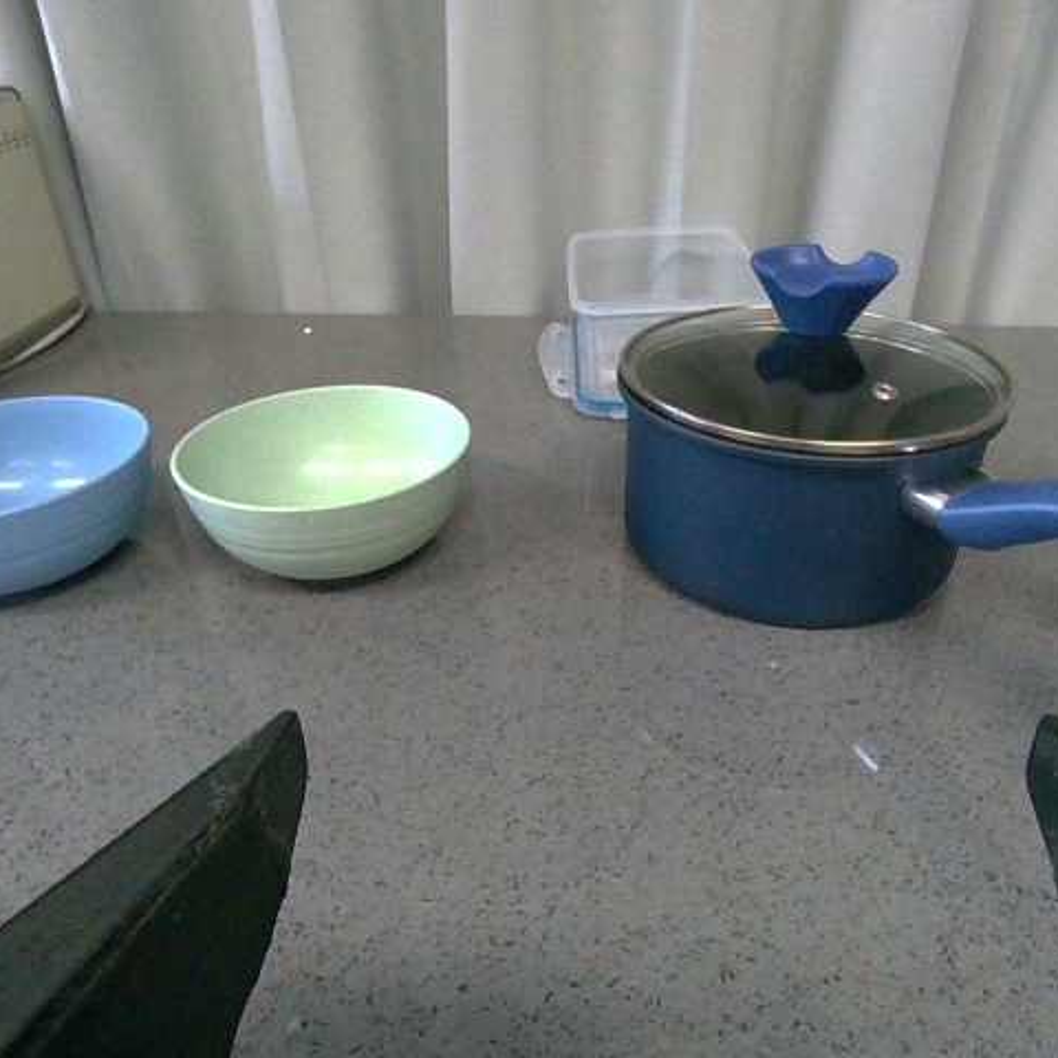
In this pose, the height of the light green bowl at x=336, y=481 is 2.2 in.
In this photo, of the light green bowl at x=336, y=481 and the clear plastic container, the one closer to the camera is the light green bowl.
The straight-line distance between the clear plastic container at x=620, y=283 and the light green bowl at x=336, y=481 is 14.5 in.
